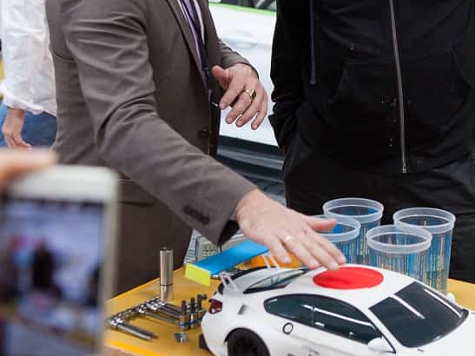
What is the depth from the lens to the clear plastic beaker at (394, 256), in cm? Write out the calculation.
Edges: (365, 244), (431, 244)
Real size parallel to the image plane ≈ 12.2 cm
Size in pixels = 431 - 365 = 66 px
Focal length ≈ 1120 px
Distance from the camera = focal length · real size / size in pixels = 1120 · 12.2 / 66 = 207.0 cm
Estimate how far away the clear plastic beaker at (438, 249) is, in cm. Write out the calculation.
Edges: (438, 209), (438, 291)
Real size parallel to the image plane ≈ 15.8 cm
Size in pixels = 291 - 209 = 82 px
Distance from the camera = focal length · real size / size in pixels = 1120 · 15.8 / 82 = 215.8 cm
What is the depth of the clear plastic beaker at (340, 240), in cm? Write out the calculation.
Edges: (347, 216), (347, 263)
Real size parallel to the image plane ≈ 8.8 cm
Size in pixels = 263 - 216 = 47 px
Distance from the camera = focal length · real size / size in pixels = 1120 · 8.8 / 47 = 209.7 cm
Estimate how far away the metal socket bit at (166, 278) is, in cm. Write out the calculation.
Edges: (166, 248), (166, 303)
Real size parallel to the image plane ≈ 10.5 cm
Size in pixels = 303 - 248 = 55 px
Distance from the camera = focal length · real size / size in pixels = 1120 · 10.5 / 55 = 213.8 cm
